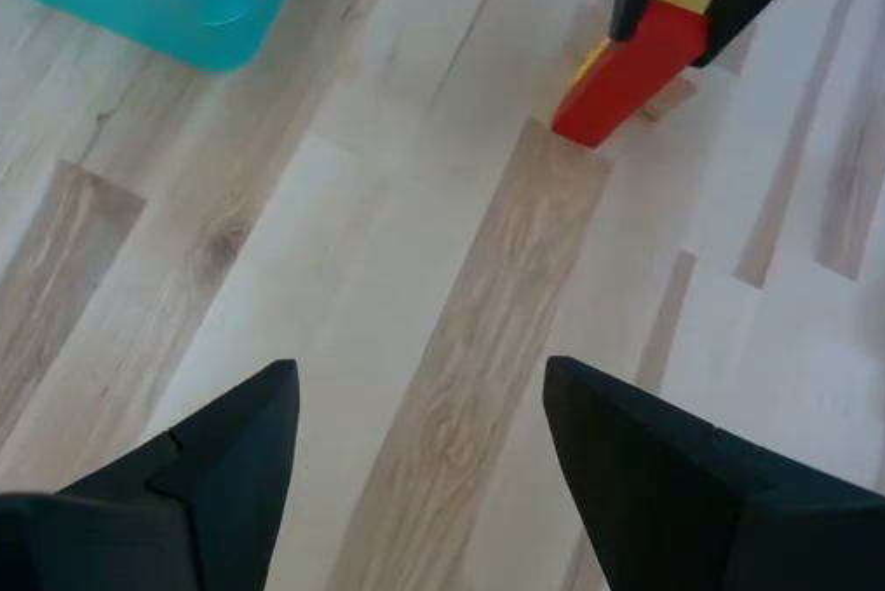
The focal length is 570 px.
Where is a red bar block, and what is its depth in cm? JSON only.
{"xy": [645, 61], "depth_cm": 21.1}
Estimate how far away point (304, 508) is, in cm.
22.2
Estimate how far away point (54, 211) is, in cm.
23.0
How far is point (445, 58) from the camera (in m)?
0.264
